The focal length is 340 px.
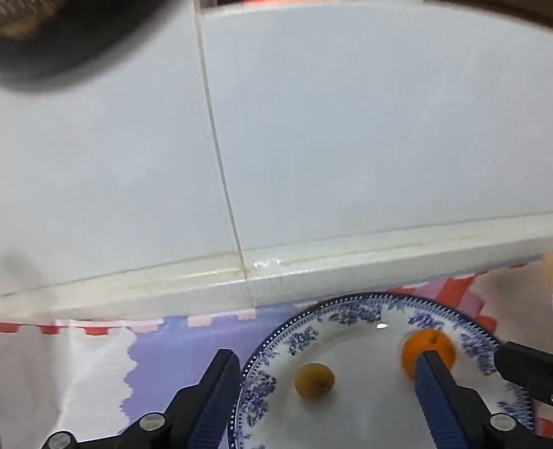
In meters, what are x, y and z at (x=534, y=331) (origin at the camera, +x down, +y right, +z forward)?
(0.091, 0.228, 0.229)

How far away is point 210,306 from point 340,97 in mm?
200

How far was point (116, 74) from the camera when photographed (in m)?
0.19

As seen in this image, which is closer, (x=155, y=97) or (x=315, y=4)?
(x=315, y=4)

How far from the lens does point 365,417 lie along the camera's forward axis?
0.663 feet

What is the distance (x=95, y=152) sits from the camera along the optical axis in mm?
222

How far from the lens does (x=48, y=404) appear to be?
8.88 inches

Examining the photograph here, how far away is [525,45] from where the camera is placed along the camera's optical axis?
18.5 centimetres

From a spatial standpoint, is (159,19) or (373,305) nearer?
(159,19)

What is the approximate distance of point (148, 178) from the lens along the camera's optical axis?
23.8 cm

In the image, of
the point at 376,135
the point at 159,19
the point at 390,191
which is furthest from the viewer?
the point at 390,191

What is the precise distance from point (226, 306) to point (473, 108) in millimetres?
260

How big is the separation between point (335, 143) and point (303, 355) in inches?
6.33

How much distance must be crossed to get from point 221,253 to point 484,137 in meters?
0.24

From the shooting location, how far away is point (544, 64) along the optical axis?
0.629 ft

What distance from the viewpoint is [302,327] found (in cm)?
26.8

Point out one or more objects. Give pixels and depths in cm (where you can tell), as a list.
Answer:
- orange mandarin (419, 349)
- small brownish-yellow fruit (314, 380): 21.4 cm

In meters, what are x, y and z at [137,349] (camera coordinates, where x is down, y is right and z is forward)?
(0.108, -0.130, 0.279)
